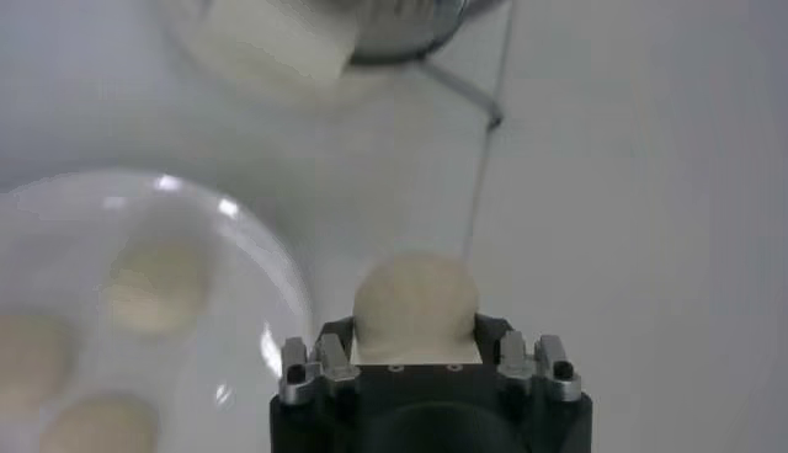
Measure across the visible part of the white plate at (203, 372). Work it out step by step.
Actual size: about 20.7 cm
Edges: (155, 175), (155, 406)
Apparent size = 406 - 175 = 231 px
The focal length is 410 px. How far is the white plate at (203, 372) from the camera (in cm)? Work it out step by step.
Depth = focal length * actual size / apparent size = 410 * 20.7 / 231 = 36.7 cm
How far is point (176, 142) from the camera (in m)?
0.381
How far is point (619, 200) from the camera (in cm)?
66.9
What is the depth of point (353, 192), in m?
0.470
